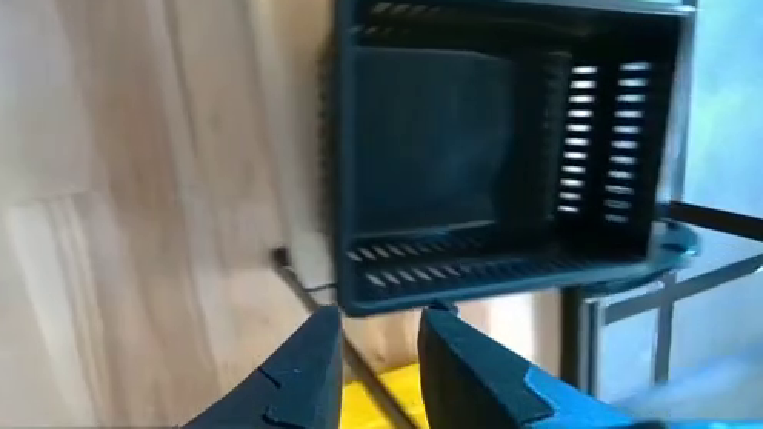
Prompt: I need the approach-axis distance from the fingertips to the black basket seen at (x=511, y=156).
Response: About 17.0cm along the axis.

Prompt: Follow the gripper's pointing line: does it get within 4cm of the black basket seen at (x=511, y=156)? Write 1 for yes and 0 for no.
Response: 0

